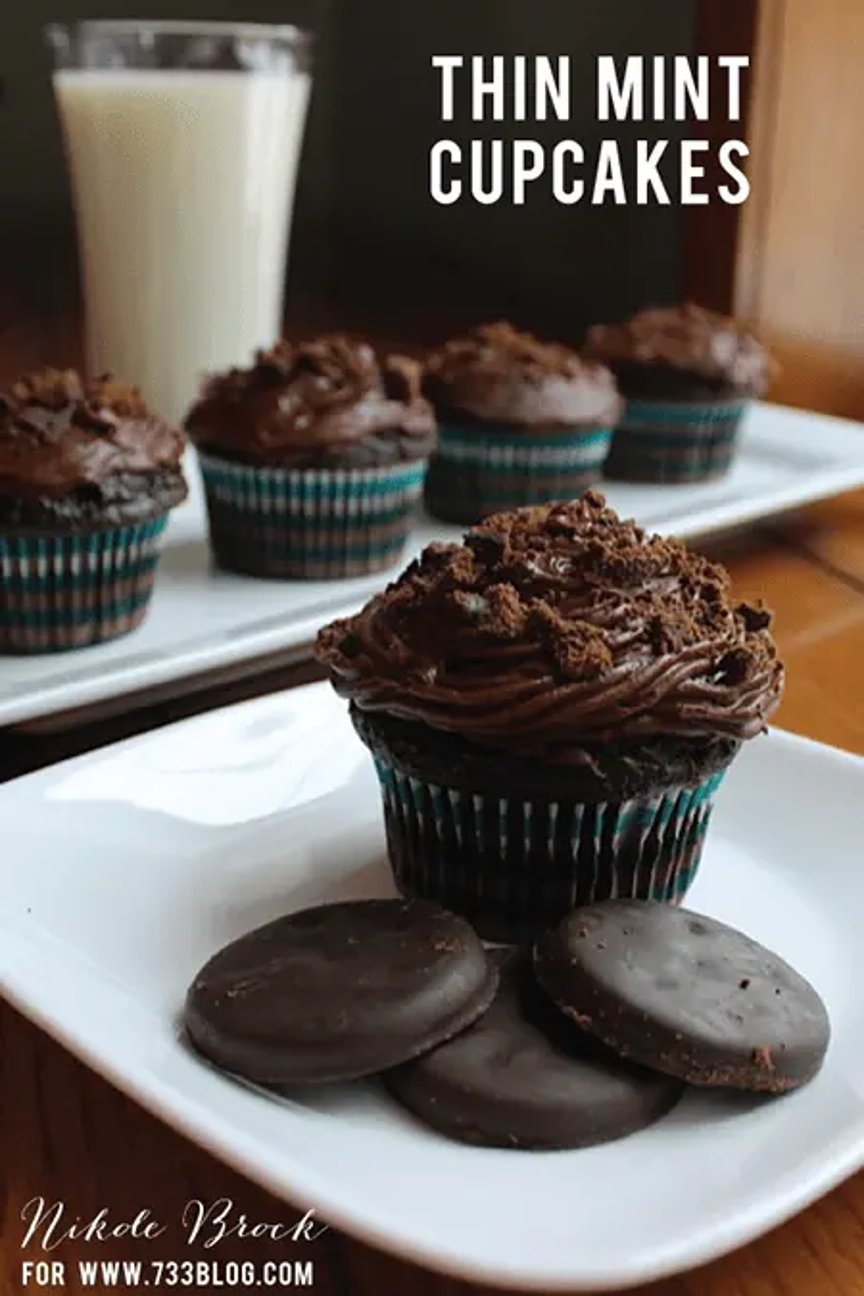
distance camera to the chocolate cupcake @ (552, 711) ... 402 millimetres
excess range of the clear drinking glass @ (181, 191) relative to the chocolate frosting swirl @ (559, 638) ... 330 millimetres
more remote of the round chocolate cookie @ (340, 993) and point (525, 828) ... point (525, 828)
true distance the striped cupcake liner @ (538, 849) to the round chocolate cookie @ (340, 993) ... 68 millimetres
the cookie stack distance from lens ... 373 millimetres
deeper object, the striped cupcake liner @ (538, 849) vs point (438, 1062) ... the striped cupcake liner @ (538, 849)
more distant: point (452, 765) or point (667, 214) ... point (667, 214)
